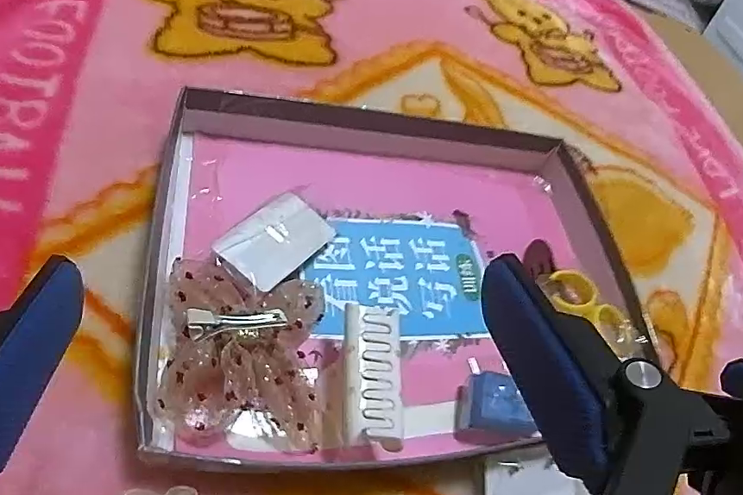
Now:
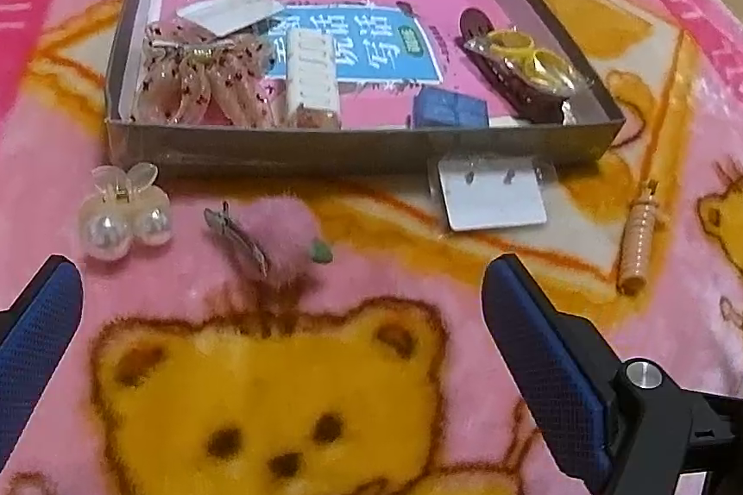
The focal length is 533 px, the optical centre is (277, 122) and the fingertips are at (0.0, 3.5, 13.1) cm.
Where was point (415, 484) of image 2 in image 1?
out of view
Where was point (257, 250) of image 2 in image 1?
out of view
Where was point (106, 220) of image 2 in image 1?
out of view
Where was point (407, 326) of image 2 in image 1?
out of view
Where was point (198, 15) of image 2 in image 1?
[239, 256]
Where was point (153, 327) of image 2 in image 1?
out of view
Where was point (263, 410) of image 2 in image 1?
out of view
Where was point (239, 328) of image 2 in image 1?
out of view
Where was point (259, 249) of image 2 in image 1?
out of view
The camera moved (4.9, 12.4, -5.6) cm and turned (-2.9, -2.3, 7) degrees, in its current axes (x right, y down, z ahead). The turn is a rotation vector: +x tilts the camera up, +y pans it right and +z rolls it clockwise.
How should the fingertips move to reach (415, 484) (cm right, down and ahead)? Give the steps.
Same point in image 1: out of view, so can't triangulate
Depth by eye ≈ 16.5 cm
Right of the camera ≈ 5.3 cm
Down from the camera ≈ 13.9 cm
From the fingertips = (right, down, depth) - fingertips = (5.3, 13.9, 16.5) - (0.0, 3.5, 13.1) = (5.3, 10.4, 3.4) cm
Between the fingers? no
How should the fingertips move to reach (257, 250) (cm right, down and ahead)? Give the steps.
Same point in image 1: out of view, so can't triangulate
Depth by eye ≈ 21.3 cm
Right of the camera = (x - centre x) * depth / focal length = (257 - 277) * 21.3 / 533 = -0.8 cm
Down from the camera = (y - centre y) * depth / focal length = (250 - 122) * 21.3 / 533 = 5.1 cm
From the fingertips = (right, down, depth) - fingertips = (-0.8, 5.1, 21.3) - (0.0, 3.5, 13.1) = (-0.8, 1.6, 8.2) cm
Between the fingers? no
